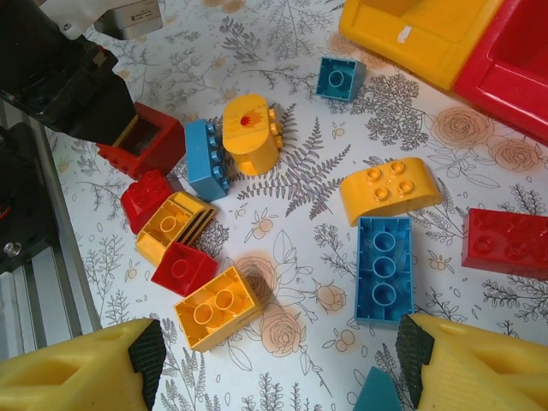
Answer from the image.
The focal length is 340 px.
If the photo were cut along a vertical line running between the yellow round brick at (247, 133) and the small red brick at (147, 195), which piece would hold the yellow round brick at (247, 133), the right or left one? Right
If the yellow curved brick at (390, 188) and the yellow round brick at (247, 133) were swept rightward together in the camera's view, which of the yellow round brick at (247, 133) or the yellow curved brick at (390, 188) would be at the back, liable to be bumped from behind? The yellow round brick
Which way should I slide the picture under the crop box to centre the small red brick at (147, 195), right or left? Right
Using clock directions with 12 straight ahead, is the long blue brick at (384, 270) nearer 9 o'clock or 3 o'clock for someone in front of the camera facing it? 9 o'clock
